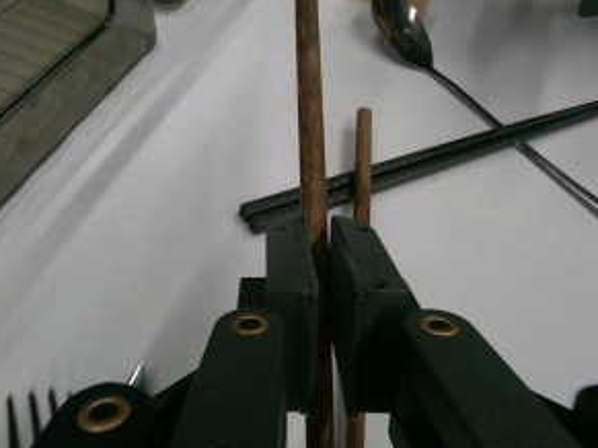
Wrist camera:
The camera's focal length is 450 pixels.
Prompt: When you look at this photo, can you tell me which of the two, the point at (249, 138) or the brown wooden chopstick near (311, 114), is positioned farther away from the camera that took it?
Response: point at (249, 138)

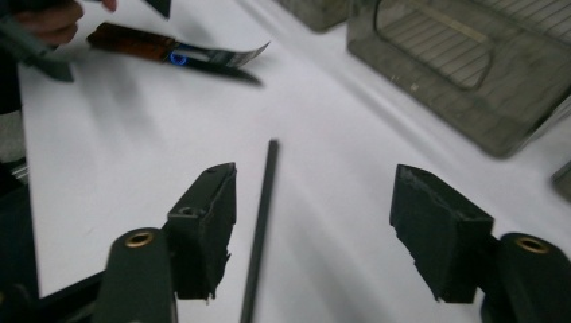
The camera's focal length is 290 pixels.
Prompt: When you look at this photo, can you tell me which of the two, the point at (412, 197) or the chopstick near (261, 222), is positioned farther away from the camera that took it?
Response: chopstick near (261, 222)

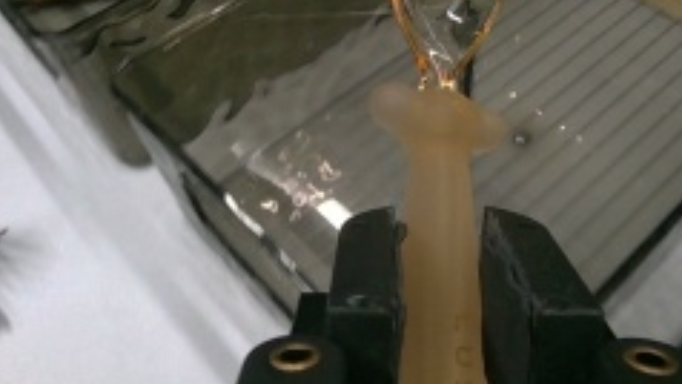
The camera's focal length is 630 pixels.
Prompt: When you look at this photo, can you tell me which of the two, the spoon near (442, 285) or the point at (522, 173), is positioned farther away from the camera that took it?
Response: point at (522, 173)

